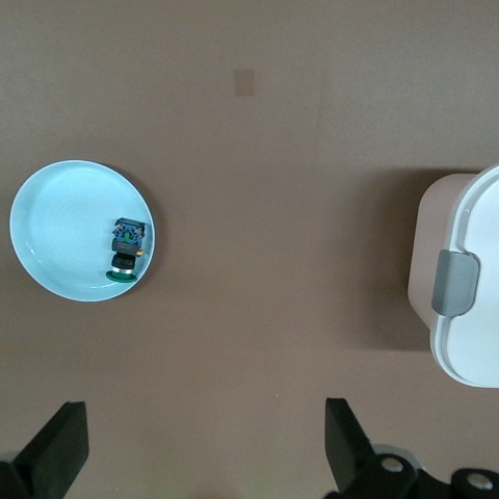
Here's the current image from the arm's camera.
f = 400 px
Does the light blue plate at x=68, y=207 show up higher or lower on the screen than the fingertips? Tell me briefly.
In the 2D image, the light blue plate at x=68, y=207 appears higher than the fingertips.

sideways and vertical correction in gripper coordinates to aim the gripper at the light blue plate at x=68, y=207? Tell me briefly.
You'd move 21 cm to the left and 9 cm up.

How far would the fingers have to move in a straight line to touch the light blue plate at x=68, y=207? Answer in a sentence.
The Euclidean distance from the gripper fingertips to the light blue plate is 43 cm.

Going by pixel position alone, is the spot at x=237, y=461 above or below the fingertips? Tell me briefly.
The spot at x=237, y=461 appears below the fingertips in the shot.

